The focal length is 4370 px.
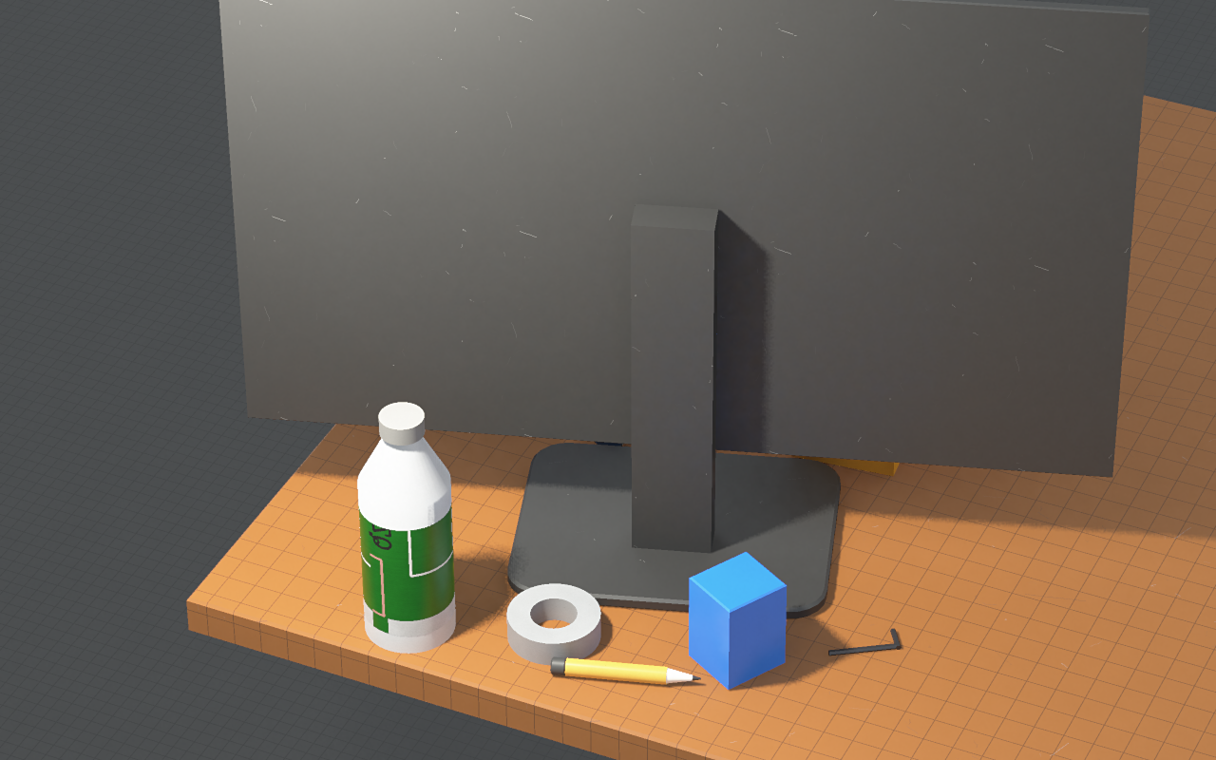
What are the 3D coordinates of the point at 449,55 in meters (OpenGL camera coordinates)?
(-0.102, 0.210, -2.822)

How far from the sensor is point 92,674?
4011 mm

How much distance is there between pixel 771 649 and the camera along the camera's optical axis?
2.912 m

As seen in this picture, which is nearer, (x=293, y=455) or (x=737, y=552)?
(x=737, y=552)

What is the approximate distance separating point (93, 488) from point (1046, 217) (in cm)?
161.2

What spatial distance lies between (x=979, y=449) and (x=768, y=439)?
14.4 centimetres

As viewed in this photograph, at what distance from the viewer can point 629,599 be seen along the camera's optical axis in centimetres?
297.1

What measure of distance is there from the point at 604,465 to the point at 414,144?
1.090ft

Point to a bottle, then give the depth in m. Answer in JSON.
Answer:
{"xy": [406, 537], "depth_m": 2.880}

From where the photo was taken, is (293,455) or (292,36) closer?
(292,36)

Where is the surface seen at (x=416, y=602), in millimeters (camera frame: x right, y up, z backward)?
(-128, -149, -2914)

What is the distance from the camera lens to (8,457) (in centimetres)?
427.4

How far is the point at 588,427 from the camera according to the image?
9.806 ft

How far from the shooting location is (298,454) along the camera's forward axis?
4275 mm

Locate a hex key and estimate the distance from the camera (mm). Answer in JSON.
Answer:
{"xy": [869, 648], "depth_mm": 2936}

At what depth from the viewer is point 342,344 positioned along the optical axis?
2.972 metres

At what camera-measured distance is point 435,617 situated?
2928mm

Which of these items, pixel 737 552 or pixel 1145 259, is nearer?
pixel 737 552
